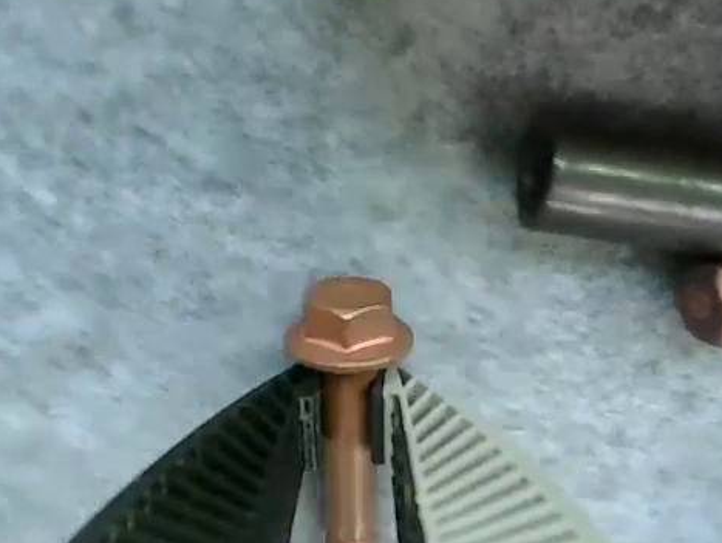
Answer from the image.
Prompt: Looking at this photo, what's the depth of pixel 70,50?
Response: 4.0 in

Prompt: Looking at this photo, what's the depth of the copper bolt at pixel 348,333?
Response: 4.1 in

Prompt: Looking at this photo, what's the depth of pixel 623,520?
Response: 5.0 in

Prompt: Looking at this photo, what's the depth of pixel 74,99?
Response: 4.0 in

Prompt: Looking at this photo, what's the depth of pixel 583,303?
Response: 4.6 in

Prompt: Looking at this photo, what's the depth of pixel 204,409?
Response: 4.6 in

Prompt: Depth of pixel 476,223 from the viewer?
Response: 4.4 in

